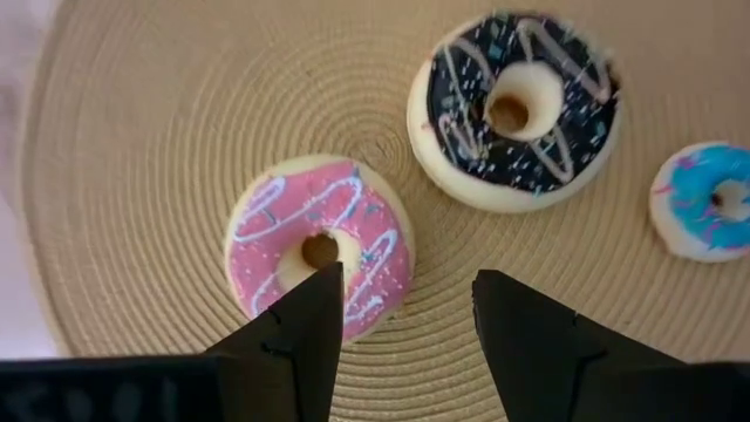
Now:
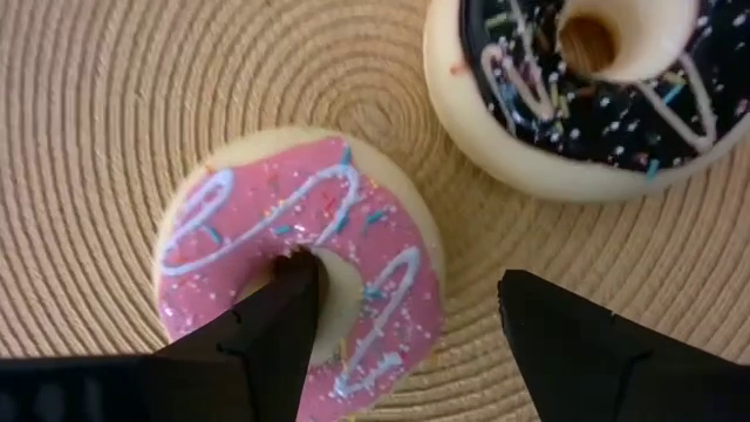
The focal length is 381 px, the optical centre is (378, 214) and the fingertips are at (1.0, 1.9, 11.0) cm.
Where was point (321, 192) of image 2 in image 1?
[339, 193]
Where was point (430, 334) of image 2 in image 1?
[402, 286]
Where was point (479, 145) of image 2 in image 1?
[437, 172]
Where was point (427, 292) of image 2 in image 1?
[401, 258]
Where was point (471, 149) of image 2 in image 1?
[432, 174]
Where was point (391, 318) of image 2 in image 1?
[378, 272]
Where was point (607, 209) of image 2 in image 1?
[513, 217]
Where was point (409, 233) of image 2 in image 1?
[391, 221]
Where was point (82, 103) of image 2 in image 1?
[176, 132]
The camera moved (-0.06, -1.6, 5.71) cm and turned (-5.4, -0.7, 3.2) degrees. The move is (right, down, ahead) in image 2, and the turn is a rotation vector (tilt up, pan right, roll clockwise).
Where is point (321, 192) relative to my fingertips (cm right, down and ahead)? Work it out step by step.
Same point in image 1: (339, 193)
Lens distortion: small
With the camera's turn undone = (339, 193) rotated by (5.4, 0.7, -3.2) degrees = (341, 159)
Disparity in y = 159 - 192 = -33 px
Pixels from centre = 159 - 214 = -55 px
Depth = (focal length * move down - pixels from centre * move ahead) / disparity = (381 * (-1.6) - (-55) * 5.71) / (-33) = (-609.6 - (-314.05)) / (-33) = -295.55 / (-33) = 9.0 cm
Right of the camera = (x - centre x) * depth / focal length = (321 - 378) * 9.0 / 381 = -1.3 cm
Down from the camera = (y - centre y) * depth / focal length = (192 - 214) * 9.0 / 381 = -0.5 cm
Offset = (right, down, depth) - fingertips = (-1.3, -0.5, 9.0) - (1.0, 1.9, 11.0) = (-2.3, -2.4, -2.0) cm
Would the fingertips close on that exact spot? no
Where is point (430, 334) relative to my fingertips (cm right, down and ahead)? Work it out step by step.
Same point in image 1: (402, 286)
Lens distortion: small
With the camera's turn undone = (402, 286) rotated by (5.4, 0.7, -3.2) degrees = (409, 248)
Disparity in y = 248 - 334 = -86 px
Pixels from centre = 248 - 214 = 34 px
Depth = (focal length * move down - pixels from centre * move ahead) / disparity = (381 * (-1.6) - 34 * 5.71) / (-86) = (-609.6 - 194.14) / (-86) = -803.74 / (-86) = 9.3 cm
Right of the camera = (x - centre x) * depth / focal length = (430 - 378) * 9.3 / 381 = 1.3 cm
Down from the camera = (y - centre y) * depth / focal length = (334 - 214) * 9.3 / 381 = 2.9 cm
Offset = (right, down, depth) - fingertips = (1.3, 2.9, 9.3) - (1.0, 1.9, 11.0) = (0.3, 1.0, -1.7) cm
Would the fingertips close on that exact spot? yes
